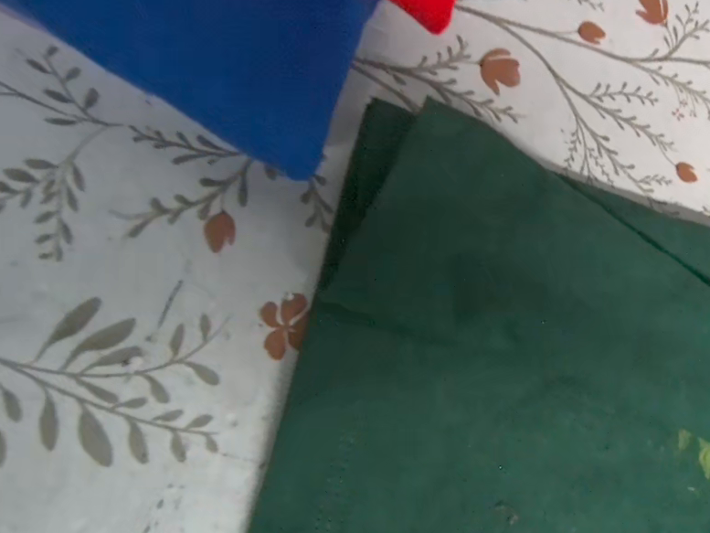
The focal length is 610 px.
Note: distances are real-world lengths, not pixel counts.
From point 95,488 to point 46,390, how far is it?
0.03 metres

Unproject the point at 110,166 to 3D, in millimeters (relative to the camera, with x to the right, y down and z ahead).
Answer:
(-61, -25, 192)

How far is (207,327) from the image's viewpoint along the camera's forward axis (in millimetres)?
188

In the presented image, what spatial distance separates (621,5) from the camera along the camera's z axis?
21.8 centimetres

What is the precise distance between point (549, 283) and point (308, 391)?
0.261ft

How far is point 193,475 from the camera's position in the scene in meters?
0.18

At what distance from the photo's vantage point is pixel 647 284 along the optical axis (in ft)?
0.64

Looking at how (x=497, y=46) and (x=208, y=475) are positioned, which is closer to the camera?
(x=208, y=475)

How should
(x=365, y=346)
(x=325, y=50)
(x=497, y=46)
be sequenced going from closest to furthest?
(x=325, y=50) → (x=365, y=346) → (x=497, y=46)

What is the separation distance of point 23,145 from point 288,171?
71mm

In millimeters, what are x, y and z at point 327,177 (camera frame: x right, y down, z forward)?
(-6, -25, 198)

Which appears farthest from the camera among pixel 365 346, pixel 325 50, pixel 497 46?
pixel 497 46

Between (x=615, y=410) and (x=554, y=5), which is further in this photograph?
(x=554, y=5)

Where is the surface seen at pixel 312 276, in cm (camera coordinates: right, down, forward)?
(-1.0, 0.3, 19.2)

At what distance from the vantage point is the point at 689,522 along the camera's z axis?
18.7cm

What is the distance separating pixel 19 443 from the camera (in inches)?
7.10

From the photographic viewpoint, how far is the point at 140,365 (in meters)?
0.18

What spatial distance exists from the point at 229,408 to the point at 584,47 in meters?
0.16

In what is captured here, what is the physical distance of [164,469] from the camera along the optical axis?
0.18m

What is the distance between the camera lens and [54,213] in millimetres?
189

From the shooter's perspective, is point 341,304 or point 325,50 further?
point 341,304

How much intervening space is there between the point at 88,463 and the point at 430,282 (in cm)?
9.5

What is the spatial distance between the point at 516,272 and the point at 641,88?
8.8 centimetres
